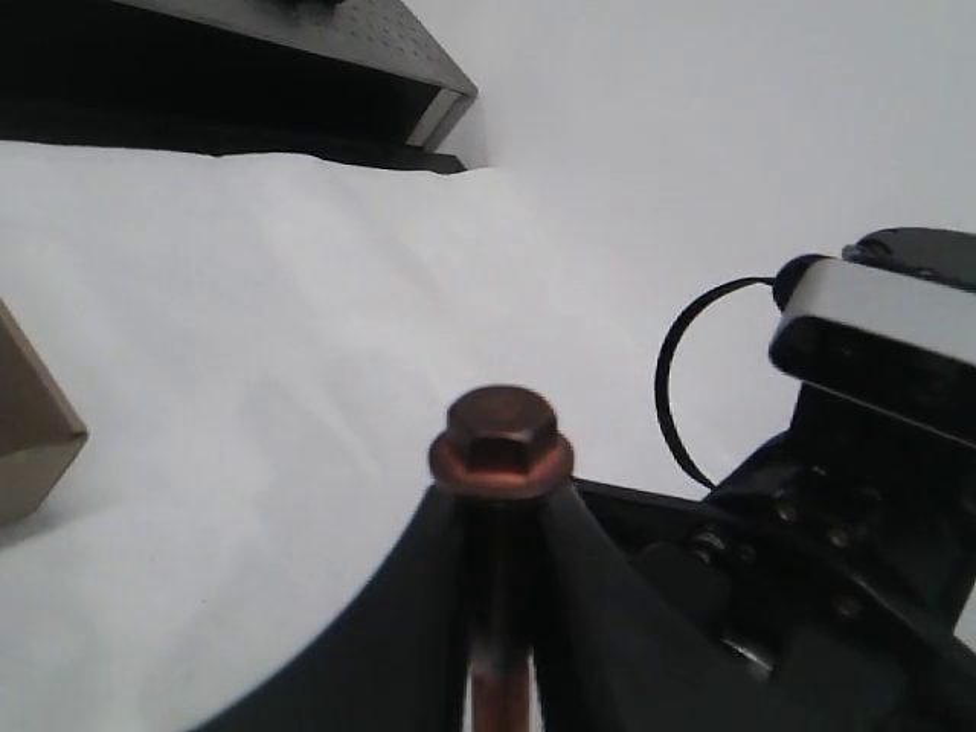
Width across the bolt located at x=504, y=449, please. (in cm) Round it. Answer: around 2 cm
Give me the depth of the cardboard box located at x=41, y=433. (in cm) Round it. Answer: around 25 cm
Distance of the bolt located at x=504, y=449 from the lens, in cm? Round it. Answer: around 10 cm
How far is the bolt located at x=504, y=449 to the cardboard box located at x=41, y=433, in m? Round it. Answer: around 0.22 m
